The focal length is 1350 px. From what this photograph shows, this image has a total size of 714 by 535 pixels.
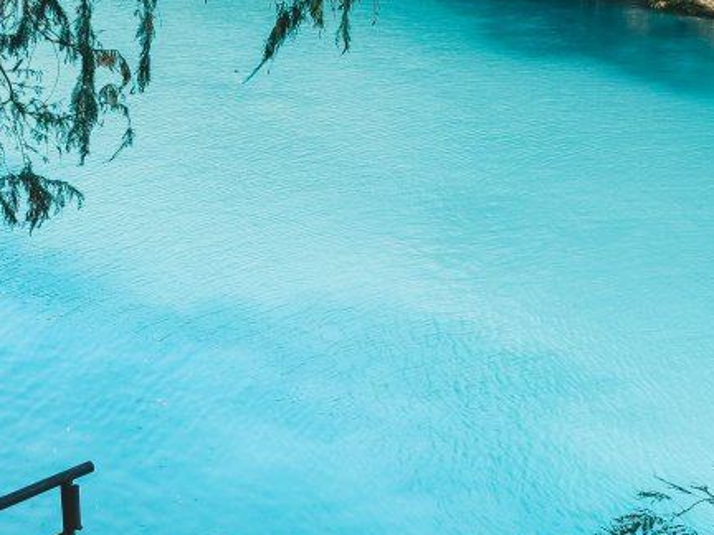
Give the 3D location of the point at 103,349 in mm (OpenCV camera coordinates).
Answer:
(-2090, 676, 10951)

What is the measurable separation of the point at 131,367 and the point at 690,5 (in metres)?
13.7

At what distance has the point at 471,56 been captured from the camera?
19339mm

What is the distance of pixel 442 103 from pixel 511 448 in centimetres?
829

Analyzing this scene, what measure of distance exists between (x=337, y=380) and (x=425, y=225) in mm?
3405

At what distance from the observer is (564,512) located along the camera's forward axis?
9.29m

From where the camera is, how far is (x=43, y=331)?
11.2 m

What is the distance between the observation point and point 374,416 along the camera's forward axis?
10290mm

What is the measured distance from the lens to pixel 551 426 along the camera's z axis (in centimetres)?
1023

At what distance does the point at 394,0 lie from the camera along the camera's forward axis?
867 inches

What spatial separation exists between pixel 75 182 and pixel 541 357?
571cm

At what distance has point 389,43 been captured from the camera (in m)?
19.9

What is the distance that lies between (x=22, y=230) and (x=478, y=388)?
205 inches

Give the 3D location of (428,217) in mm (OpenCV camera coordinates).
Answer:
(727, -518, 13954)

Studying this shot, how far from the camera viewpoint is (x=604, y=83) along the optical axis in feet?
60.2

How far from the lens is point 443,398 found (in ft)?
34.7

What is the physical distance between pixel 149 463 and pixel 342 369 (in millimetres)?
1969

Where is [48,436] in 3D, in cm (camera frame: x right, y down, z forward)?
(-226, 125, 973)
